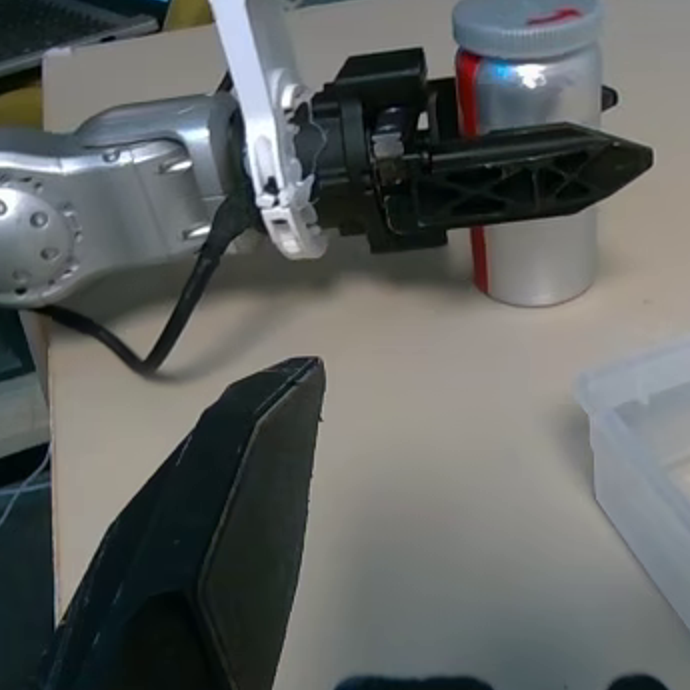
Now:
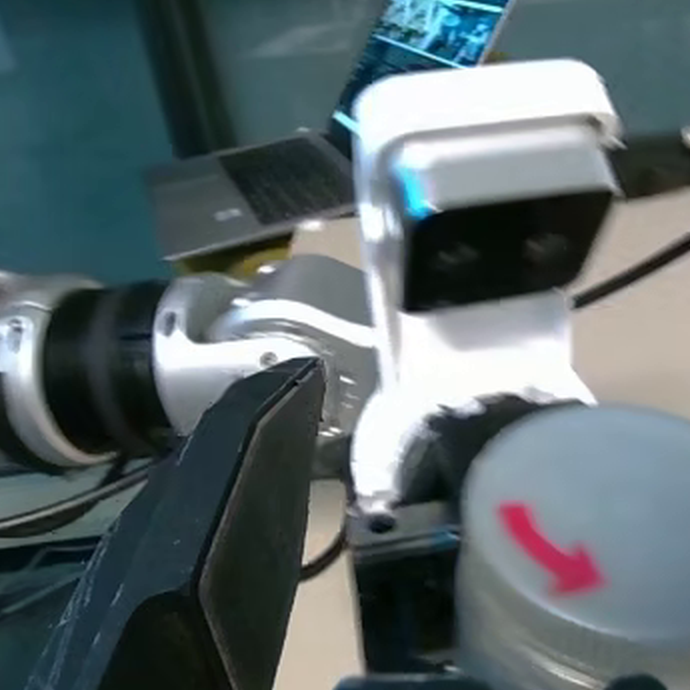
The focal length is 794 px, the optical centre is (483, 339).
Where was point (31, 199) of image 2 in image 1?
out of view
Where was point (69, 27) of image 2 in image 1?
out of view
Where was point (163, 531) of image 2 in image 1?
on the gripper
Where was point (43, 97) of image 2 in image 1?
out of view
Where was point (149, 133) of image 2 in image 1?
out of view
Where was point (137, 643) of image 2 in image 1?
on the gripper
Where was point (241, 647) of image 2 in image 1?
on the gripper
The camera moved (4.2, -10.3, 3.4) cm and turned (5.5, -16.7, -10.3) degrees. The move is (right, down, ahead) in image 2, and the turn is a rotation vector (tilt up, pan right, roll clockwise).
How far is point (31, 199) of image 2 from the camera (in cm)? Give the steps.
In image 1: out of view, so can't triangulate
Depth by eye ≈ 119.8 cm
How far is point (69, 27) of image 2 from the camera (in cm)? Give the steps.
In image 1: out of view, so can't triangulate
Depth by eye ≈ 108.0 cm
